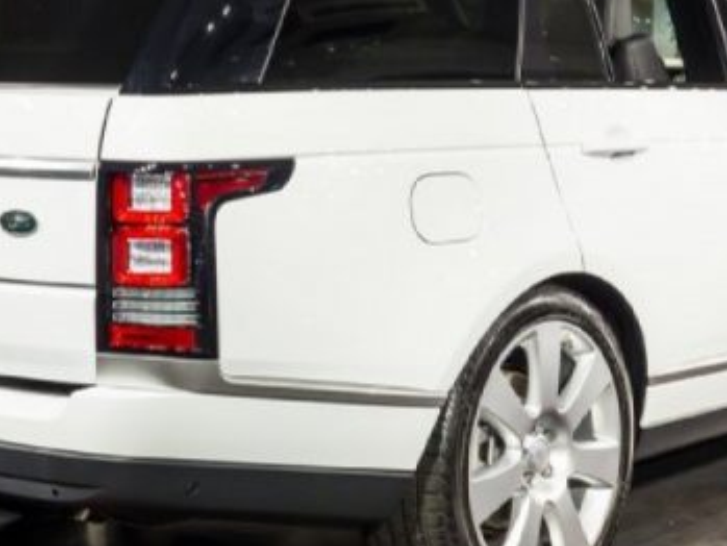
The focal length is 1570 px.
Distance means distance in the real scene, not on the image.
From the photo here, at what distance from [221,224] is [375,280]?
350 mm

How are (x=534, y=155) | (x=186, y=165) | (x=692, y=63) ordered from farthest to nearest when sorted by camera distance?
(x=692, y=63) → (x=534, y=155) → (x=186, y=165)

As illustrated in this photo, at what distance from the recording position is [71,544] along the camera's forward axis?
411 cm

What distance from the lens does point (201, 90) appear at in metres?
2.89

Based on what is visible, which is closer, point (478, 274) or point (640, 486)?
point (478, 274)

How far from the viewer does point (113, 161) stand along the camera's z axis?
283 centimetres

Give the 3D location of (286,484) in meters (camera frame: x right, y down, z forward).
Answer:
(-0.15, 0.41, 3.06)

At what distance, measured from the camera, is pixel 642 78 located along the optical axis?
382cm

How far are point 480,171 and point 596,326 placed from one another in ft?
1.83

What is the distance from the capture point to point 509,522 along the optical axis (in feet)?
11.8

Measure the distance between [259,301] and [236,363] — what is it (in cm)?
12

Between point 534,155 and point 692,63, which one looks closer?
point 534,155

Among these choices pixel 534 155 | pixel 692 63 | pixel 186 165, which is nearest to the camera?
pixel 186 165

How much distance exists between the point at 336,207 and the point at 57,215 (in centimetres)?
52

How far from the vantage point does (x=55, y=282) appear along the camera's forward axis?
2.89m

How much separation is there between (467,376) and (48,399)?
86 centimetres

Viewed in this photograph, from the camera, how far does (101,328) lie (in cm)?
288

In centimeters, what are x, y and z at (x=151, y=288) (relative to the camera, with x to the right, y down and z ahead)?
(-39, 3, 285)

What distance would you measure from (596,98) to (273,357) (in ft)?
3.59

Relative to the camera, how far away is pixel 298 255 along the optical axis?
2937 millimetres

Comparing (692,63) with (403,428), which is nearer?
(403,428)

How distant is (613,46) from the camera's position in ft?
12.6

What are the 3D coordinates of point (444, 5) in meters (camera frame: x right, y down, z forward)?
(0.18, -0.58, 3.38)
